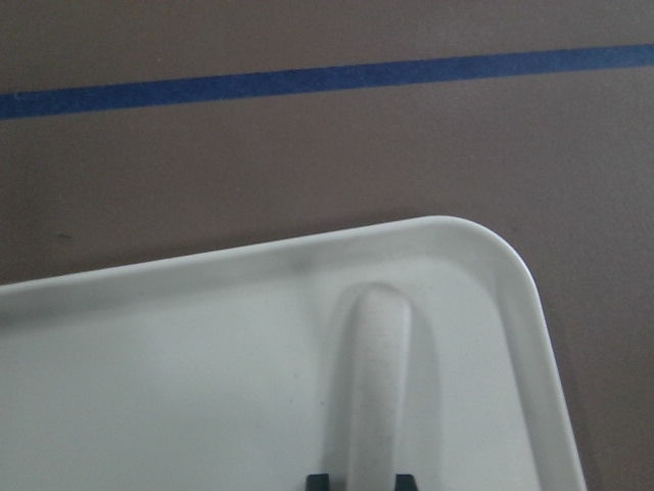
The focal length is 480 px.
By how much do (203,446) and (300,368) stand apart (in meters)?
0.04

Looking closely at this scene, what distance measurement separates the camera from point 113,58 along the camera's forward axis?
6.94 inches

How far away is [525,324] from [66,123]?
178 millimetres

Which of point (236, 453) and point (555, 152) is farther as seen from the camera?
point (555, 152)

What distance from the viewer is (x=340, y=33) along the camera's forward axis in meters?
0.19

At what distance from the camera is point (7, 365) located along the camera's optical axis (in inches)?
6.00

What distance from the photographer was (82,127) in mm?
171

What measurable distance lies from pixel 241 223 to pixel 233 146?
2.9cm

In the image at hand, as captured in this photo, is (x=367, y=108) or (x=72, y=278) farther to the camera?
(x=367, y=108)

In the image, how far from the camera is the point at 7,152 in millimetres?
167

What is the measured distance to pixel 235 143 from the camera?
6.89 inches

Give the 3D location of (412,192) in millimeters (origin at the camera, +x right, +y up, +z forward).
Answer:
(32, 21, 178)

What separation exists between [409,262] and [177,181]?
0.09 meters

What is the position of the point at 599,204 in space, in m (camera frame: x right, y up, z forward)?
(0.106, 0.017, 0.184)

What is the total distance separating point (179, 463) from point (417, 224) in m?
0.11

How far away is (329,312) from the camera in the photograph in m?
0.17

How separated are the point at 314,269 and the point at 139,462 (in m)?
0.08

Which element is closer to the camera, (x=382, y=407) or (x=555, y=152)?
(x=382, y=407)

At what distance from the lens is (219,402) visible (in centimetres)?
15.7

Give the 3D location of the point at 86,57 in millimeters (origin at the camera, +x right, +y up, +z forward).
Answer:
(-89, 70, 175)

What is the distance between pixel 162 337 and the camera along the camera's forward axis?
159 millimetres
